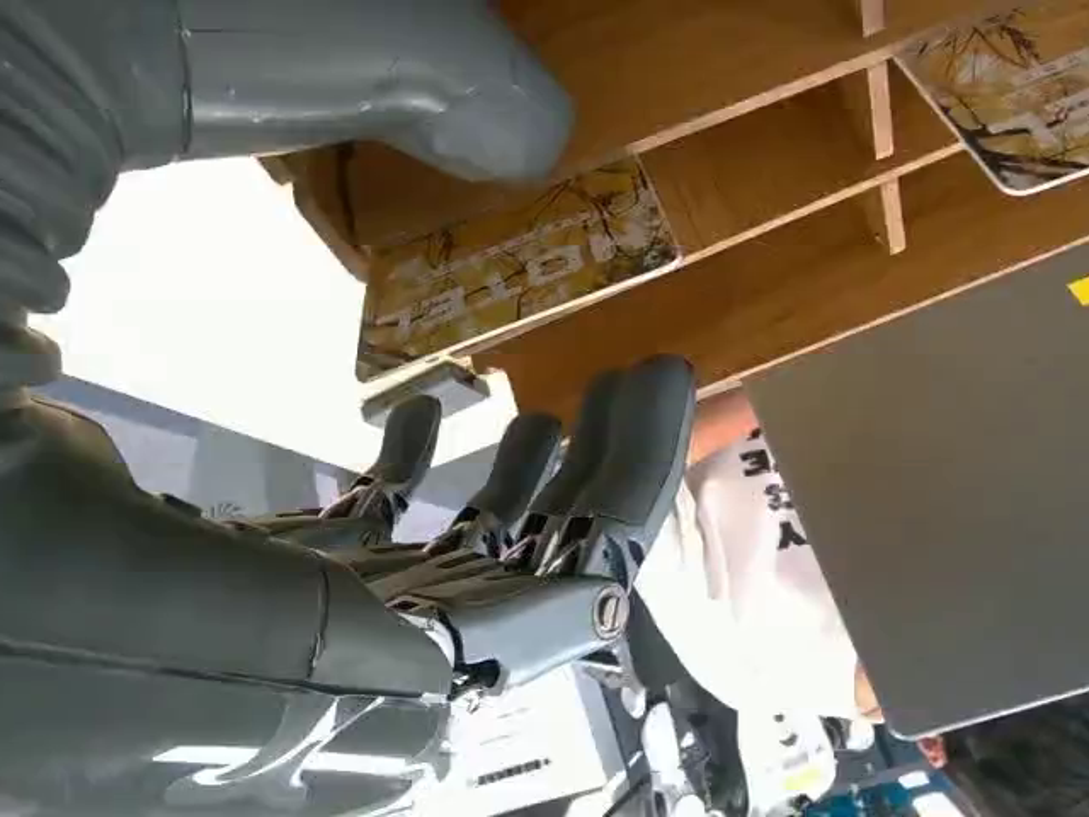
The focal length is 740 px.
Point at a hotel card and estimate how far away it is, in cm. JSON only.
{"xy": [518, 266], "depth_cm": 12.5}
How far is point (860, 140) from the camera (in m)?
0.150
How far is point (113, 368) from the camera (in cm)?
35.4
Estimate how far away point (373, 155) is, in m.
0.147
